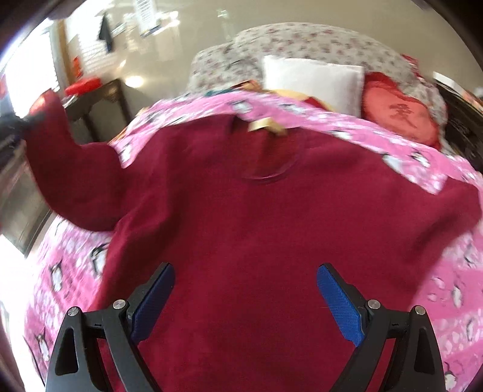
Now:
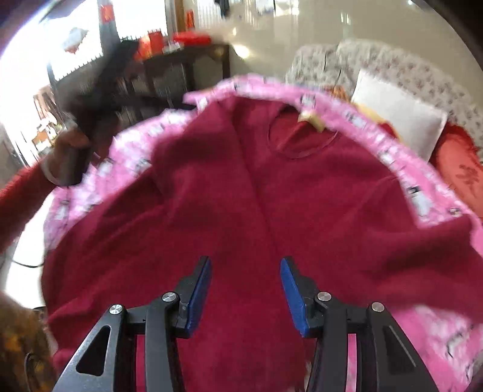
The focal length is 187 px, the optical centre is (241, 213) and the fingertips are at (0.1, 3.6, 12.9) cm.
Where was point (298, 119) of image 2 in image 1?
[249, 130]
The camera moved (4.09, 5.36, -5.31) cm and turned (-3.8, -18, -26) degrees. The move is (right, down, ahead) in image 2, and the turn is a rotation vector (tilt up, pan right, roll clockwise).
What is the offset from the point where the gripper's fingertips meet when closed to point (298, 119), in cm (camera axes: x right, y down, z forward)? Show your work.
Match in image 1: (249, 130)
Lens distortion: too large to triangulate
Depth by eye ≈ 24.1 cm
Right of the camera ≈ 8.3 cm
Down from the camera ≈ -13.8 cm
Offset = (right, down, depth) − fingertips = (8.3, -13.8, 24.1) − (0.1, 3.6, 12.9) = (8.2, -17.4, 11.2) cm
If I closed now, would that point be between the fingertips? no
